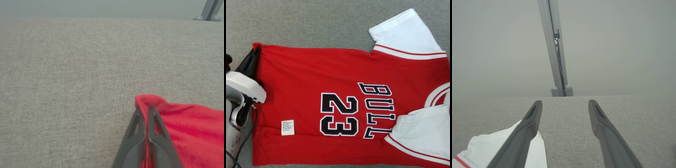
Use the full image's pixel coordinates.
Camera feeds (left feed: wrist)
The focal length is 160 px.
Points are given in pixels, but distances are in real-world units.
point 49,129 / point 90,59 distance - 3.0 inches
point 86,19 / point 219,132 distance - 8.1 inches
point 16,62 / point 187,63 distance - 6.4 inches
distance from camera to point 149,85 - 5.5 inches
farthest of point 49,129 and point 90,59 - Point 90,59
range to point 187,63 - 6.3 inches
